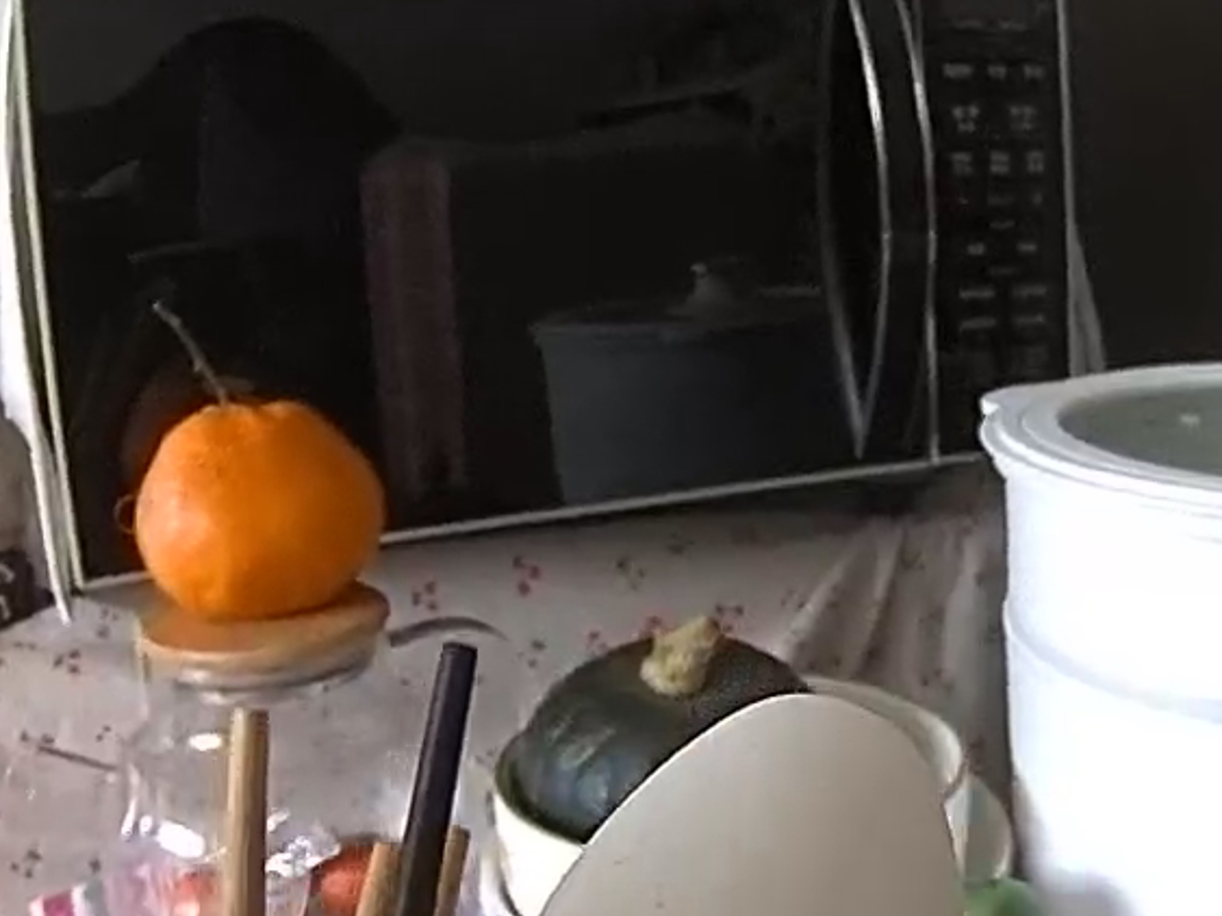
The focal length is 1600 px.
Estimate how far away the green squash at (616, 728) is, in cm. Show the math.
Physical size ≈ 8.9 cm
Edge pixels: (514, 800), (742, 641)
Size in the image = √((742 - 514)² + (800 - 641)²) = 278 px
Distance from the camera = focal length · physical size / size in the image = 1600 · 8.9 / 278 = 51.2 cm
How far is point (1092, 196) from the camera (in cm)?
100.9
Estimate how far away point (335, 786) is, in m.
0.55
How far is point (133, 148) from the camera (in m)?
0.56
